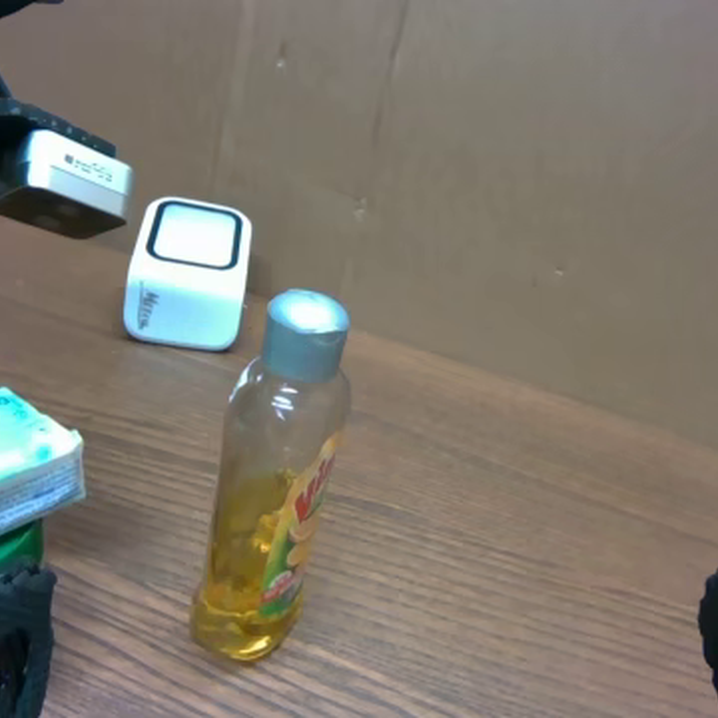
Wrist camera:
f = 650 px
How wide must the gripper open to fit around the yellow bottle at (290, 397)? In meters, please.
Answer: ~0.041 m.
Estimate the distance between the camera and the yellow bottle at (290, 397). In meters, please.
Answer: ~0.240 m.
